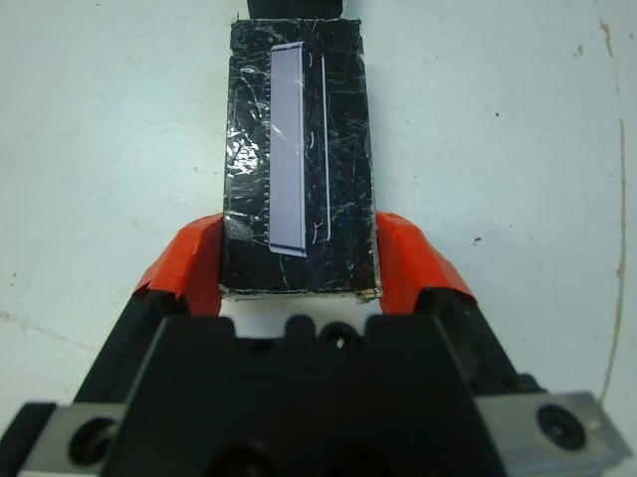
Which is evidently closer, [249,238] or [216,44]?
[249,238]

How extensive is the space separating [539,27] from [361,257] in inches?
7.14

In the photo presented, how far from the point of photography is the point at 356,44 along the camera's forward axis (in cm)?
12.5

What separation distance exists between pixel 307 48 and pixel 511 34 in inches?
4.87

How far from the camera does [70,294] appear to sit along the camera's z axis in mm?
125

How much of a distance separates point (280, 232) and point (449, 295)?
5.9cm

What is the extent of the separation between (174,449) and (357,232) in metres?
0.086

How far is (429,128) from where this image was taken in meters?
0.146

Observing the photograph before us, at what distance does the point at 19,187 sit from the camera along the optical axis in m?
0.132

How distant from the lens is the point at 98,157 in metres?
0.136

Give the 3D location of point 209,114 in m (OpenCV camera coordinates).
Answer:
(-0.043, -0.065, 0.143)

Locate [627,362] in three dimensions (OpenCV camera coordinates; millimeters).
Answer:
(147, 50, 129)

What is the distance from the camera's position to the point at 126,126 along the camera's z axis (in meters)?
0.139

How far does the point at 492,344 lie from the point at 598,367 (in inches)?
4.41

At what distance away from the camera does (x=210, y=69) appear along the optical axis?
148 millimetres

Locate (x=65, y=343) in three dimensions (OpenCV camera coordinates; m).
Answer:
(-0.096, 0.038, 0.121)

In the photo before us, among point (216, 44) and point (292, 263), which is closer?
point (292, 263)

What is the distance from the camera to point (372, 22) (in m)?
0.157

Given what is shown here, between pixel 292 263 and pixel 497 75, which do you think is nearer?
pixel 292 263

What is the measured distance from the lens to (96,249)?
0.129m
